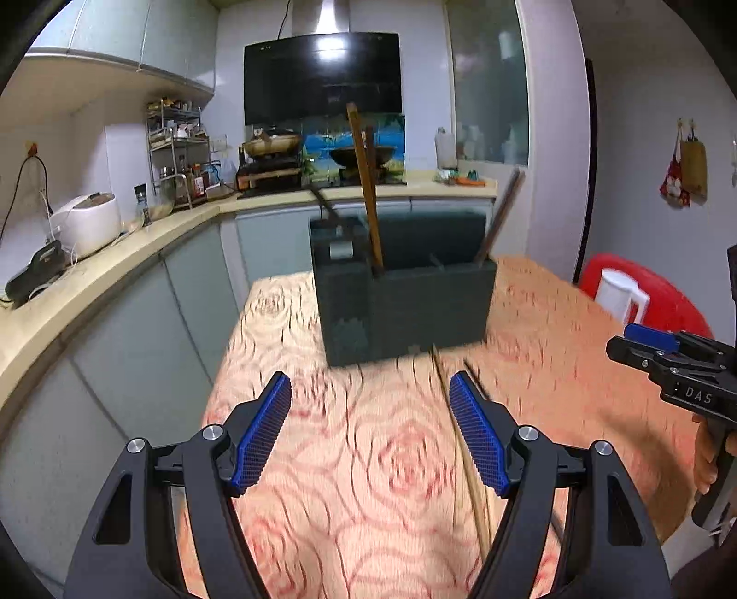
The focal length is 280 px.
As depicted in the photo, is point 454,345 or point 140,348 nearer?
point 454,345

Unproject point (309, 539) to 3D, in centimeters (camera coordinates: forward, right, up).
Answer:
(15.6, -4.4, -17.6)

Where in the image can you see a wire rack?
[178,152]

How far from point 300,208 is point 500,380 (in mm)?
993

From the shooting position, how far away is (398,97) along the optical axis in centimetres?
120.7

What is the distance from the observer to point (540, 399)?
26.2 centimetres

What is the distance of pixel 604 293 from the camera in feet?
1.99

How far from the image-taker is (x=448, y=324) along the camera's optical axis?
330 mm

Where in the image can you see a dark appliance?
(35, 272)

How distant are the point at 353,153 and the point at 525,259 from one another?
0.86 m

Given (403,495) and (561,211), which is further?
(561,211)

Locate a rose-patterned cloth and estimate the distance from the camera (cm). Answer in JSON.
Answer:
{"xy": [369, 461], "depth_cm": 22.1}

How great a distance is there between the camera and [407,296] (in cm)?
29.6

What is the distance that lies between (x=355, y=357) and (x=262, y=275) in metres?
0.98

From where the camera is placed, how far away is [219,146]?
130.5cm

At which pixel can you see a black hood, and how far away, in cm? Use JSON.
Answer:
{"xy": [323, 76], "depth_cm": 110.7}

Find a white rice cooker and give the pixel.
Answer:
(88,224)

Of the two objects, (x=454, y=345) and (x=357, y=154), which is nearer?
(x=357, y=154)

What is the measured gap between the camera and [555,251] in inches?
36.98

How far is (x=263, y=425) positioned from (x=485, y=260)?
315 mm

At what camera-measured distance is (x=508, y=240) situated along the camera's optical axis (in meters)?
1.05

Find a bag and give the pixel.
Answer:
(693, 168)

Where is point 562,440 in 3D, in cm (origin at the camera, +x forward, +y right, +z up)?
(21.1, 19.4, -13.4)
